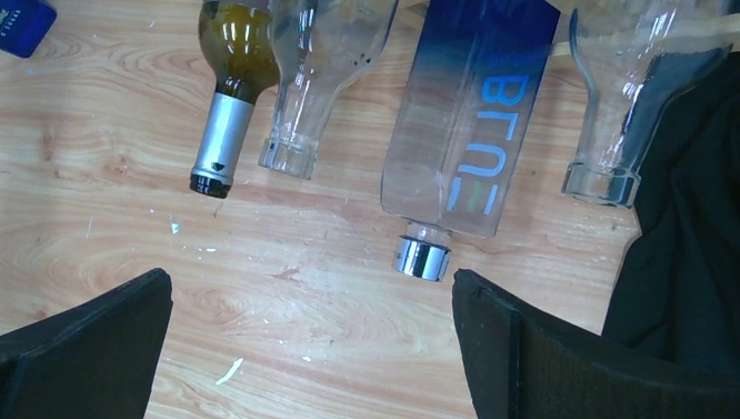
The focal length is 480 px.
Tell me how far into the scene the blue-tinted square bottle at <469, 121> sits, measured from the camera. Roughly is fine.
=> ~0.31 meters
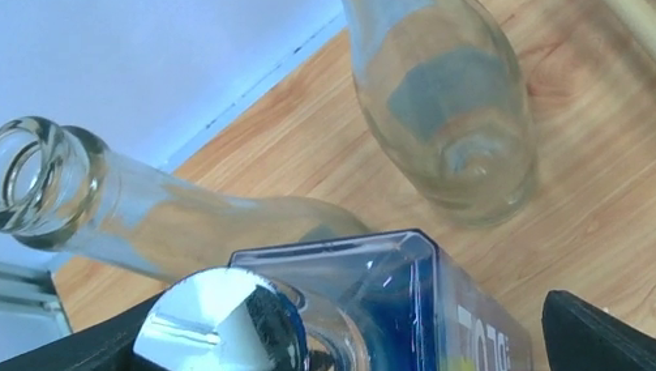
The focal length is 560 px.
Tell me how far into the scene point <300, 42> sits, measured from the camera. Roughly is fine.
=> ~0.50 meters
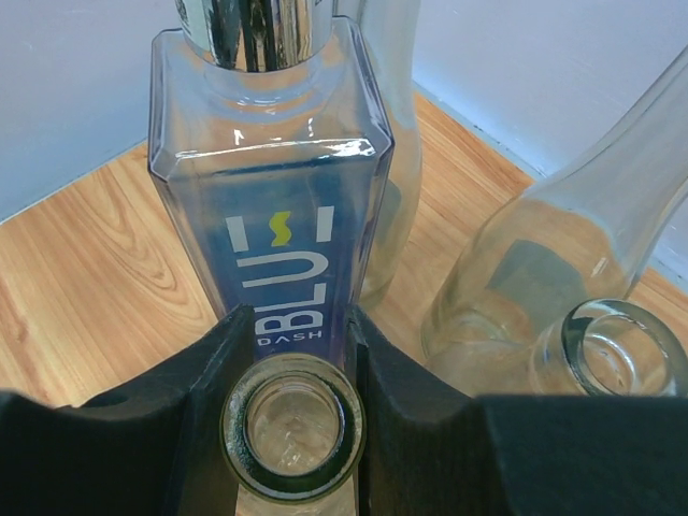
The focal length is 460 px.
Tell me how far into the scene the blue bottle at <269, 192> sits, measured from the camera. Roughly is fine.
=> ~0.12 meters
